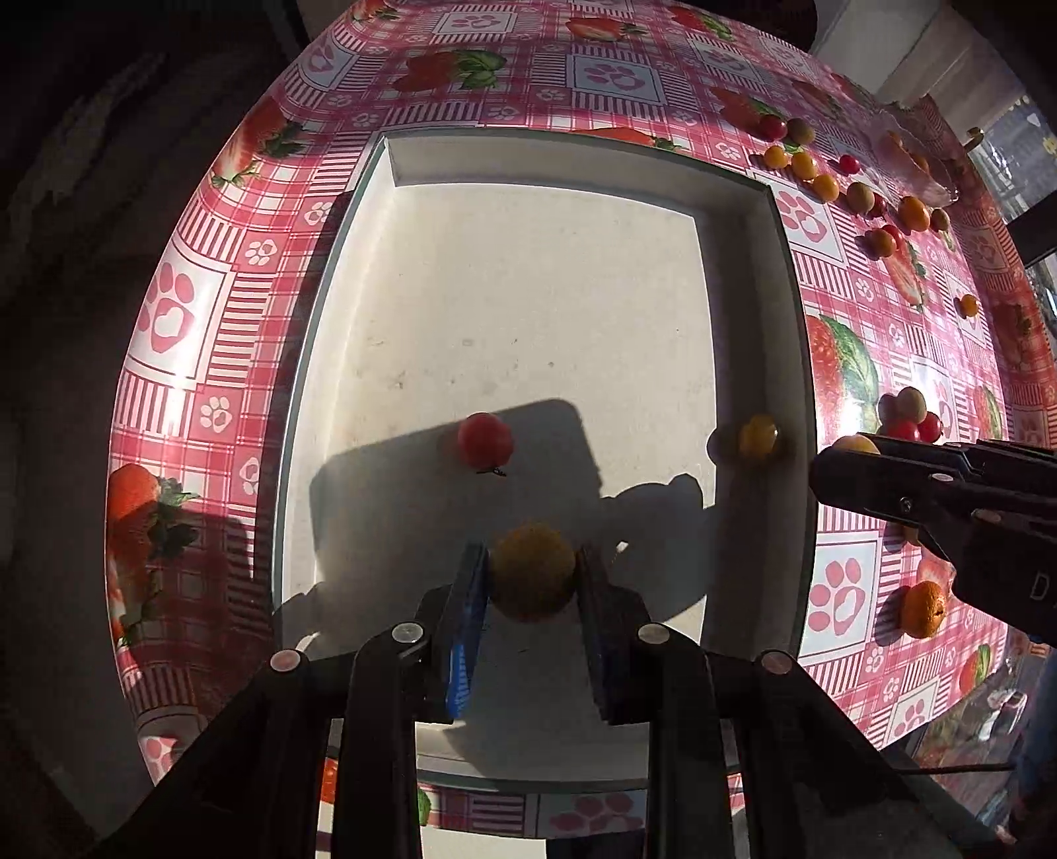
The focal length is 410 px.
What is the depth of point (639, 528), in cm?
16.7
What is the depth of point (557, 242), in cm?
18.5
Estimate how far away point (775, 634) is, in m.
0.148
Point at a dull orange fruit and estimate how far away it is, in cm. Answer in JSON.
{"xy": [532, 572], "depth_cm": 10.7}
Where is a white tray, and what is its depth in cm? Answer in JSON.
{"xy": [754, 199], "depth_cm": 17.2}
